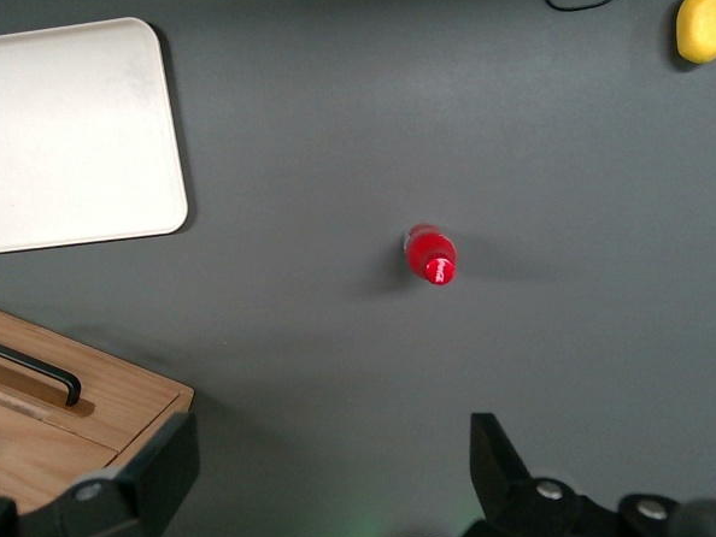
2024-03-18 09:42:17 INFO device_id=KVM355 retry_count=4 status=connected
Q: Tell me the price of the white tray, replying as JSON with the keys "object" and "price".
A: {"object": "white tray", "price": "can't tell from the photo"}
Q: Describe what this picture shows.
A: A gray surface seen from above holds a small red bottle, a pale tray, part of a wooden box with a handle and a bit of a yellow object, with black gripper parts along the bottom edge.
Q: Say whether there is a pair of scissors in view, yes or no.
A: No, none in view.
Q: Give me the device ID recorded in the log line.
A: The device ID is KVM355.
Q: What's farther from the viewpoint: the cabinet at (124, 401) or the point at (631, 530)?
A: cabinet at (124, 401)
